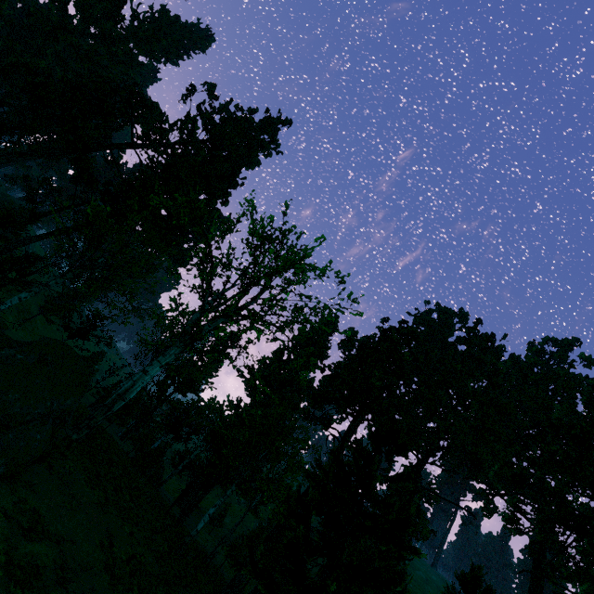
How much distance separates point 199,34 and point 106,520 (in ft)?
314

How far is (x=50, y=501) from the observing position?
41.5 feet

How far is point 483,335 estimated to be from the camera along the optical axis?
5075cm

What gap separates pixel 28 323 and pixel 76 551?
45386 millimetres

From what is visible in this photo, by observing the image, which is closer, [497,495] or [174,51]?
[497,495]

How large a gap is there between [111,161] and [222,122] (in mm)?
14395

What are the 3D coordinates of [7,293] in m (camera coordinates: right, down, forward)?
(-40.64, -0.46, 41.75)

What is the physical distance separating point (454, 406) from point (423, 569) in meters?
59.6

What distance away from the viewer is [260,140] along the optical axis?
42000mm

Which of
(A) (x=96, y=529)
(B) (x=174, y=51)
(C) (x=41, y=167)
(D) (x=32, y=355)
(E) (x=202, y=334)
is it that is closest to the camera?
(A) (x=96, y=529)

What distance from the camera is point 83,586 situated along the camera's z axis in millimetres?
10914

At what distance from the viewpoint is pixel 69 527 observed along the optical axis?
485 inches

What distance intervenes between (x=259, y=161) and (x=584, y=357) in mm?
60799

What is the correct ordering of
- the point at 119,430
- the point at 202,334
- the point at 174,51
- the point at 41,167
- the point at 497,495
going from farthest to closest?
the point at 41,167, the point at 174,51, the point at 119,430, the point at 497,495, the point at 202,334

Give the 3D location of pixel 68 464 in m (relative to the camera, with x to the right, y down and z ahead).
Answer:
(-11.60, 8.49, 15.05)

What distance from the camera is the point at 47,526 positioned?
37.6 ft

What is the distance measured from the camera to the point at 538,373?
4741 cm

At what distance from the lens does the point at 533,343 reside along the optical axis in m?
57.3

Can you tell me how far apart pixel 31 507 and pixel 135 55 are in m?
80.3

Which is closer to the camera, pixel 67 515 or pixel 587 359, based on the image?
pixel 67 515

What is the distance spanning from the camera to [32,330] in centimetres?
4422

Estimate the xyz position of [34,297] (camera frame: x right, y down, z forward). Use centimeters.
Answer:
(-4684, 8, 5306)
